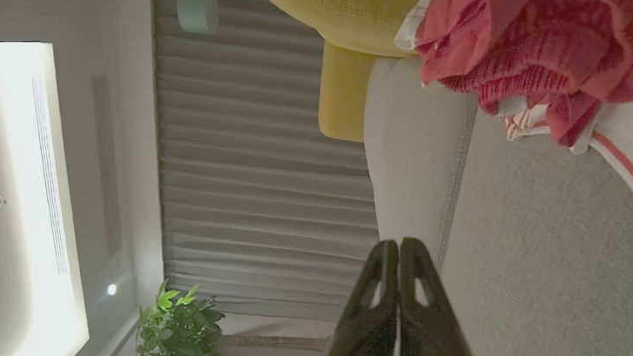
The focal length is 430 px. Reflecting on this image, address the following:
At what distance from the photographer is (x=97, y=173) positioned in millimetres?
3805

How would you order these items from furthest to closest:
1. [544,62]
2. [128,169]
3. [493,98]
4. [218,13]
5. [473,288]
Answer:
[128,169], [218,13], [473,288], [493,98], [544,62]

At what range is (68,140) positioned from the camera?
3421 millimetres

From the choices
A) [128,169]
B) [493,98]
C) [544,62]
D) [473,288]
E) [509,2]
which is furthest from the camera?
[128,169]

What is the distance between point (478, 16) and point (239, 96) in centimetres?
393.5

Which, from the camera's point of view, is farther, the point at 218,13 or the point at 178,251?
the point at 178,251

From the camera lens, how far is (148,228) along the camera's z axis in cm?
434.8

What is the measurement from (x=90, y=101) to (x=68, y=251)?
3.775ft

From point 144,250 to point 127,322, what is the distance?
738 mm

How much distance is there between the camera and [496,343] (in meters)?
0.263

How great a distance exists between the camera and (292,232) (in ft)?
14.053

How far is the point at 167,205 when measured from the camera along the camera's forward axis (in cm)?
430.8

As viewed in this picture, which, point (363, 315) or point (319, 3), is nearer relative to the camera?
point (363, 315)

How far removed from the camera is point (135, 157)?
13.652 ft

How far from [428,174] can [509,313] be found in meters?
0.442

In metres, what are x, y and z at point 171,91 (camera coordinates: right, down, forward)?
(-1.213, -0.727, 4.034)

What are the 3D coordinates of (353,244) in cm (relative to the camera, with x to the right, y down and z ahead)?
(36.4, 66.2, 426.2)

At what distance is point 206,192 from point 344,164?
1.305 m

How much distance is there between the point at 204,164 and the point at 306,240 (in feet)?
3.845

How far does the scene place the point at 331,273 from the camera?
14.350 feet

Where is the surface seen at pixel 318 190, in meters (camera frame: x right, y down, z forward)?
(0.024, 0.119, 4.144)

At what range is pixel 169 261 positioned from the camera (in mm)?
4467

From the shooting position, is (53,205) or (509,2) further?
(53,205)
